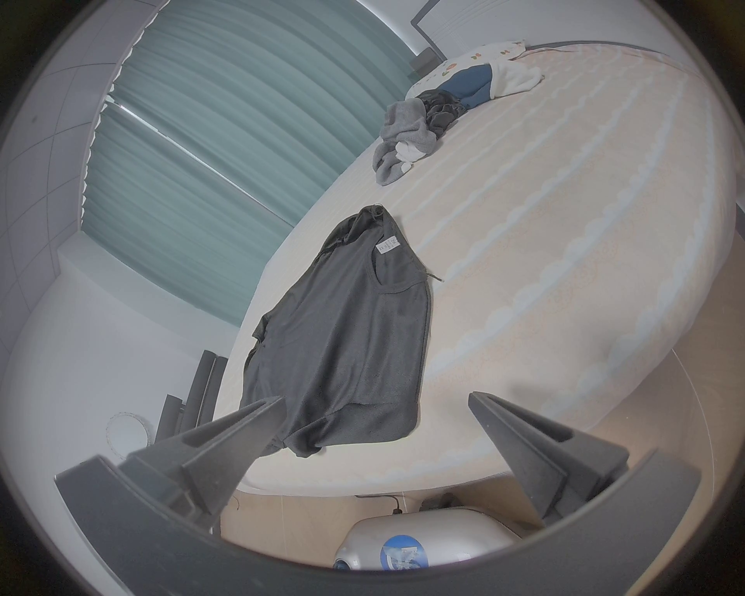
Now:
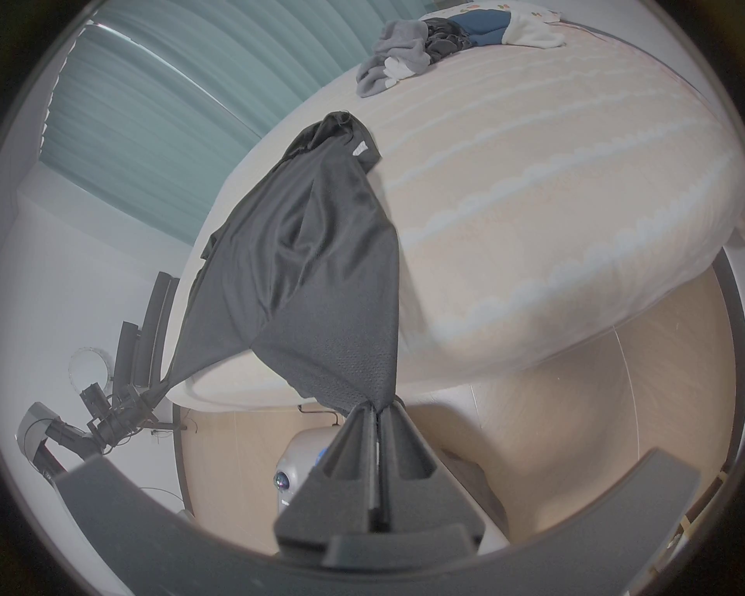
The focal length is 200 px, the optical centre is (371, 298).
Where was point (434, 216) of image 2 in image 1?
[491, 314]
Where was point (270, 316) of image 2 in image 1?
[338, 423]
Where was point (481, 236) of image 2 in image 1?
[542, 329]
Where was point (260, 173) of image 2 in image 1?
[301, 266]
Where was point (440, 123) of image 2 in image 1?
[469, 207]
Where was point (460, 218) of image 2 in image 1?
[518, 313]
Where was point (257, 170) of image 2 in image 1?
[296, 262]
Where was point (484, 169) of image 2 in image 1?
[527, 254]
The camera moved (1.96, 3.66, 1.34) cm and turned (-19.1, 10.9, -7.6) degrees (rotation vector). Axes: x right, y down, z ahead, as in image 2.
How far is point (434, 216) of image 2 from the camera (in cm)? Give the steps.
Same point in image 1: (491, 314)
Lens distortion: too large to triangulate
Estimated depth ≈ 14.8 cm
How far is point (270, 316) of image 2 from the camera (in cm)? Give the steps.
Same point in image 1: (338, 423)
Lens distortion: too large to triangulate
Estimated depth ≈ 19.5 cm
